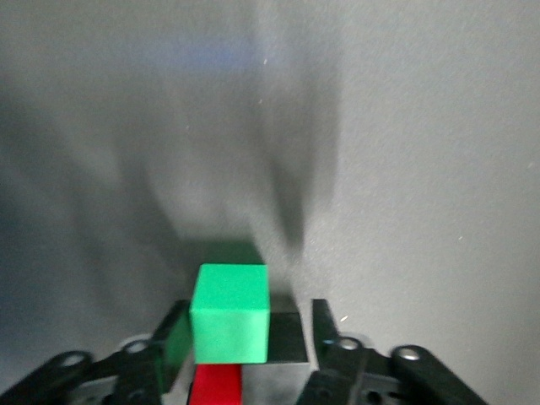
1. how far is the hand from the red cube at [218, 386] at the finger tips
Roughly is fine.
It's 3 cm.
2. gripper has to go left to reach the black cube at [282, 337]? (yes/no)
no
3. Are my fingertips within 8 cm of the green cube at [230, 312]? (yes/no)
yes
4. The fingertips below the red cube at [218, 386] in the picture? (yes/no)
No.
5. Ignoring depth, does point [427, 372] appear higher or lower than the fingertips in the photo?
In the photo, point [427, 372] appears lower than the fingertips.
